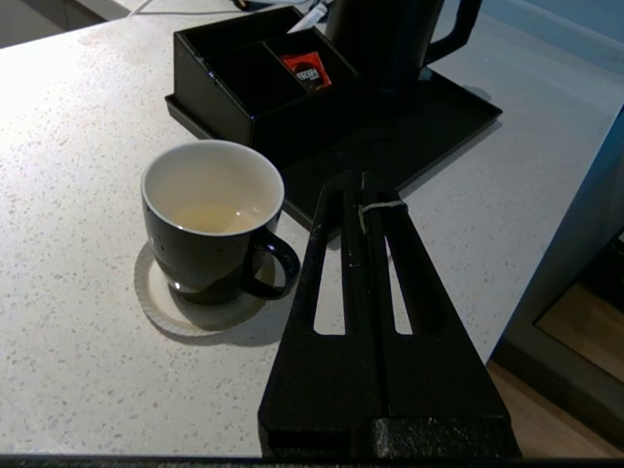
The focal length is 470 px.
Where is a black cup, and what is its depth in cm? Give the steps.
Position in the image: (212, 184)
Edges: (201, 141), (233, 297)
Apparent span = √((233 − 201)² + (297 − 141)²) = 159 px
Real span ≈ 11.3 cm
Distance from the camera = focal length × real span ÷ apparent span = 470 × 11.3 ÷ 159 = 33.4 cm
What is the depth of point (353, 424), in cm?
6.7
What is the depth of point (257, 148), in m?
0.43
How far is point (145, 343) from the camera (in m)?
0.32
